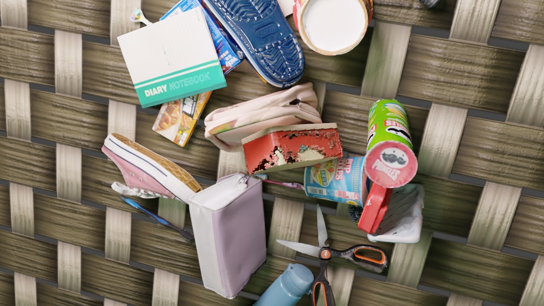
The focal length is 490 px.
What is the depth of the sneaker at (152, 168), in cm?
98.6
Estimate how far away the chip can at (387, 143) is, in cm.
77.7
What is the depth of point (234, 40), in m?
0.888
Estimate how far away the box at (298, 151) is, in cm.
81.3
